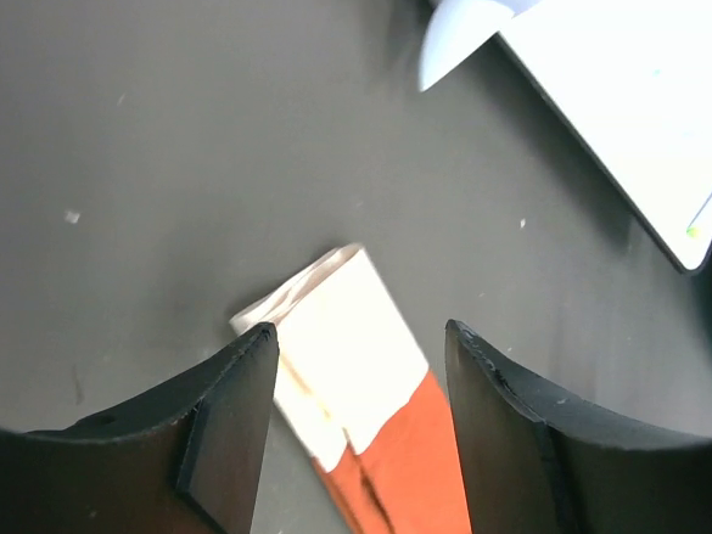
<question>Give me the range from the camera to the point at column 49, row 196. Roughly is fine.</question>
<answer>Judging by eye, the point at column 49, row 196 is 0.17 meters from the camera.</answer>
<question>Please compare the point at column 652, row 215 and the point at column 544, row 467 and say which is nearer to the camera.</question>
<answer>From the camera's viewpoint, the closer of the point at column 652, row 215 and the point at column 544, row 467 is the point at column 544, row 467.</answer>
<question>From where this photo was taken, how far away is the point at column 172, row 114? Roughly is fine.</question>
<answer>The distance between the lens and the point at column 172, row 114 is 0.20 meters.</answer>
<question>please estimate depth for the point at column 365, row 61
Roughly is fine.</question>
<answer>Looking through the camera, the point at column 365, row 61 is about 0.26 meters away.</answer>
